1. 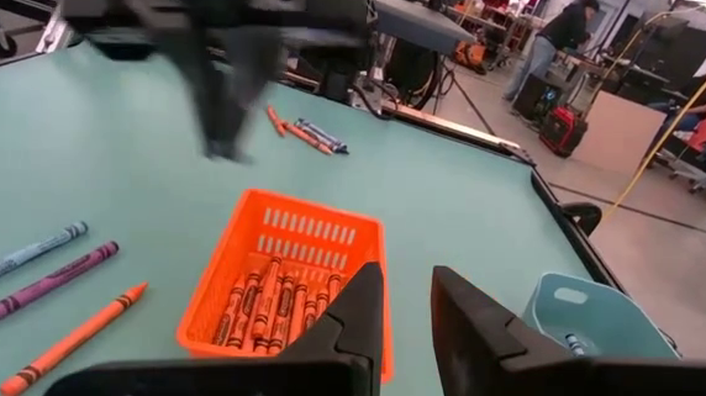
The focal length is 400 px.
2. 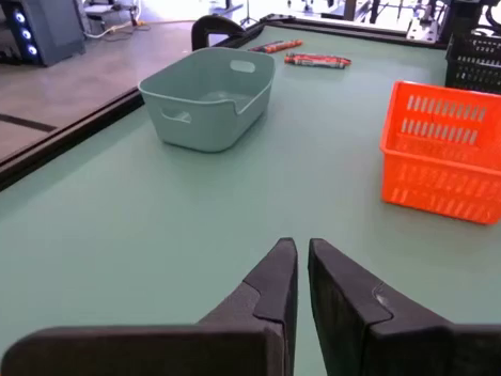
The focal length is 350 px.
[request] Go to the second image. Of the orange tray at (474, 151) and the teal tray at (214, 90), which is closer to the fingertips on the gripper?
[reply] the orange tray
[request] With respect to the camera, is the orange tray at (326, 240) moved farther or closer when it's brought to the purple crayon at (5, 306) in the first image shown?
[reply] closer
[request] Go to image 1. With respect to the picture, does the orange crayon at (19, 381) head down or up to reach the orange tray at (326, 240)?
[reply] up
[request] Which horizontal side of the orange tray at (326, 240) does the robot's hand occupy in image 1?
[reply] right
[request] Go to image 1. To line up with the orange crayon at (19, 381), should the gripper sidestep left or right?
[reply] left
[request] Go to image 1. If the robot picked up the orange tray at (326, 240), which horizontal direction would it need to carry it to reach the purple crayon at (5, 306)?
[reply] left
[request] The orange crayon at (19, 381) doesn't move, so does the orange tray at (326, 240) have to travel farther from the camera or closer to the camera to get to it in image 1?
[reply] closer
